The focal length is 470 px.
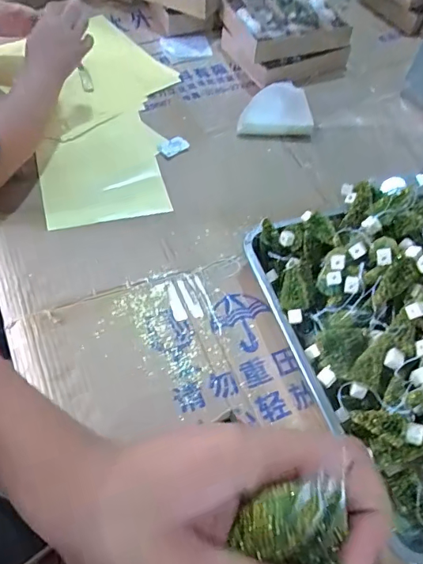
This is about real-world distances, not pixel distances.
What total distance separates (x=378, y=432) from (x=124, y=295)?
13.95 inches

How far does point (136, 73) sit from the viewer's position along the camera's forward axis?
3.022 feet

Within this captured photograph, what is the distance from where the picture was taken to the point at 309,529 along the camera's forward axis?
160mm

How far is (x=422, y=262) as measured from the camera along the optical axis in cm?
53.1

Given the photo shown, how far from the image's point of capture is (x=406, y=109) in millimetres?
867

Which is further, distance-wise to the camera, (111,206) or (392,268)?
(111,206)

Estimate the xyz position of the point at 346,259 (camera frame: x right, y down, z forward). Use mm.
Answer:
(164, -27, 580)

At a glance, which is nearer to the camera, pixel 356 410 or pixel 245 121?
pixel 356 410

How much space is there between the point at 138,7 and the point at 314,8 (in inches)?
14.15

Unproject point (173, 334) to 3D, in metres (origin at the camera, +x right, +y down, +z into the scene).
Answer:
(-0.050, 0.069, 0.605)

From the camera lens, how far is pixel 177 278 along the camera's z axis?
658mm

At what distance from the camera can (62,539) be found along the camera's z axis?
0.178m

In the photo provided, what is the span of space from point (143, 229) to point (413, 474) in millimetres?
479

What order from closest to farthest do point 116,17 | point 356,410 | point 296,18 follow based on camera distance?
point 356,410 < point 296,18 < point 116,17

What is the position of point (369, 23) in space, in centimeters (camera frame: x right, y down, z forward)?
(34.2, -55.7, 107.3)

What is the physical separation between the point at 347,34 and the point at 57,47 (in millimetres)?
530

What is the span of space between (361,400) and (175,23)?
83.9 cm

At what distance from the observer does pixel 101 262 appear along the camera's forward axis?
2.233 feet

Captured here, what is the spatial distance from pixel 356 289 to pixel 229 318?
6.67 inches

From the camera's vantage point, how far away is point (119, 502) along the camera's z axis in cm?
16.9

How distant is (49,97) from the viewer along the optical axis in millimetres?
793

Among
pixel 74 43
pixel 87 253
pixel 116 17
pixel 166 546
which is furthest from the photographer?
pixel 116 17

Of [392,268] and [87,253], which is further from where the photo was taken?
[87,253]
